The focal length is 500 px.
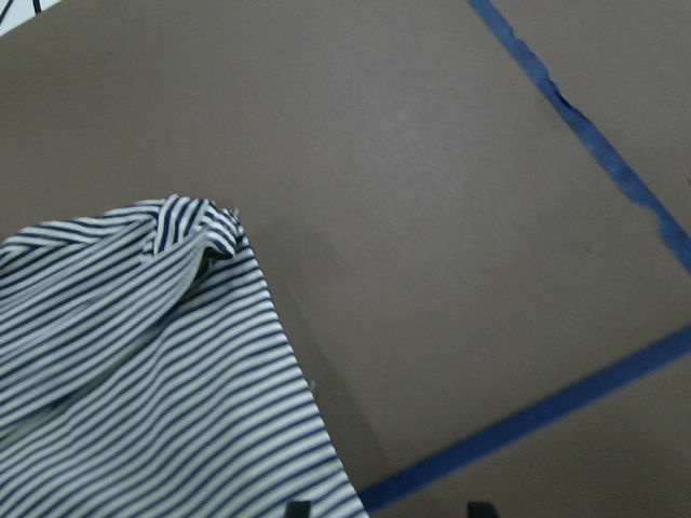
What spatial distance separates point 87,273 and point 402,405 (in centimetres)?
18.6

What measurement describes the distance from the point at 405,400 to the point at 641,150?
0.16m

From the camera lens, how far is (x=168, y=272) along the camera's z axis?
0.840 feet

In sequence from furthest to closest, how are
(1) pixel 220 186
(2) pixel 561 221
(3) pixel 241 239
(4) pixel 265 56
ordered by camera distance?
(4) pixel 265 56 → (1) pixel 220 186 → (3) pixel 241 239 → (2) pixel 561 221

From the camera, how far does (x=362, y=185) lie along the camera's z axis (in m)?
0.26

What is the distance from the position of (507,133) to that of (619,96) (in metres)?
0.06

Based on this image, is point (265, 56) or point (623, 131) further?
point (265, 56)

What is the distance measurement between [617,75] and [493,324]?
0.14 m

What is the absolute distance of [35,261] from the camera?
0.29m

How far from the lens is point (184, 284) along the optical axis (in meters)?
0.25

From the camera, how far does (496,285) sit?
0.754 feet

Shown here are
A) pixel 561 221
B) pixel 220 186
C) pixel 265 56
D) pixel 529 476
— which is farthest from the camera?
pixel 265 56

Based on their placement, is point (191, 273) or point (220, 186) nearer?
point (191, 273)

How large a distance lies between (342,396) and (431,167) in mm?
122

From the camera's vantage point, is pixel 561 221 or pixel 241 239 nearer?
pixel 561 221

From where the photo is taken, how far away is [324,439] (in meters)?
0.21

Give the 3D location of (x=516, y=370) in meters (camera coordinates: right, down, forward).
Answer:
(0.073, 0.049, 0.216)

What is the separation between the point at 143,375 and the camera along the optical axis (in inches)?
9.58

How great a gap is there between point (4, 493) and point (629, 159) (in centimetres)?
34.4

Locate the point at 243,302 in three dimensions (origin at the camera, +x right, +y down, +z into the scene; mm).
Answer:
(-50, 22, 241)

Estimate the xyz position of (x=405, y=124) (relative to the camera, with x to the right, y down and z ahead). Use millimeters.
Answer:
(32, -72, 270)

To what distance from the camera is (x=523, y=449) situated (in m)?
0.20

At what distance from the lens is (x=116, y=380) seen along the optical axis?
9.75 inches
